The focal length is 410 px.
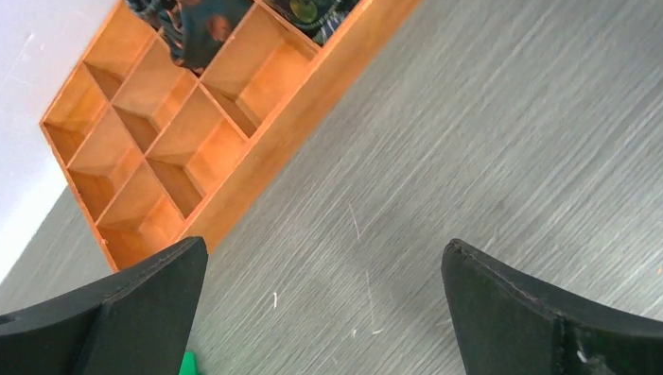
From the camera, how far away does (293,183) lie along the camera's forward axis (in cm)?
34.0

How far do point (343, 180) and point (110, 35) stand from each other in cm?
31.1

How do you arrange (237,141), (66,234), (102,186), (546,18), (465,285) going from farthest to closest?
1. (66,234)
2. (102,186)
3. (237,141)
4. (546,18)
5. (465,285)

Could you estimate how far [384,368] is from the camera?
277mm

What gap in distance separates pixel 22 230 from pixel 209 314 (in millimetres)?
330

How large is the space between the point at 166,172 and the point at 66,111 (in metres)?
0.180

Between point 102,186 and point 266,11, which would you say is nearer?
point 266,11

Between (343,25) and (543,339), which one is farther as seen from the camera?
(343,25)

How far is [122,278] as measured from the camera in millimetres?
102

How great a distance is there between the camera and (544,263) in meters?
0.248

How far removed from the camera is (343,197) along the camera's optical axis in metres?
0.317

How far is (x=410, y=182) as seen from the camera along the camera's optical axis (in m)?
0.296

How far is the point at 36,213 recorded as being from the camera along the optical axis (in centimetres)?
50.4

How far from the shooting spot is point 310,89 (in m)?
0.308

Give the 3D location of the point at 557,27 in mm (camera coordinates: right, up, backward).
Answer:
(150, 106, -272)

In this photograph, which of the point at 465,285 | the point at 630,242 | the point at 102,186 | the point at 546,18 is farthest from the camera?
the point at 102,186

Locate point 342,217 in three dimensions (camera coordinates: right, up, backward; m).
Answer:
(0.009, -0.023, -0.315)

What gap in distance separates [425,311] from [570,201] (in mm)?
114

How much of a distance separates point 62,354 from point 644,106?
0.298 m

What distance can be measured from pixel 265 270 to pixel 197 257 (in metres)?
0.200

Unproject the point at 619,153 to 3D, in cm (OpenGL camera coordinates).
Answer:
(17.1, 2.0, -24.2)

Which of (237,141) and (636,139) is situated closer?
(636,139)

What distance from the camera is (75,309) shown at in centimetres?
8.1
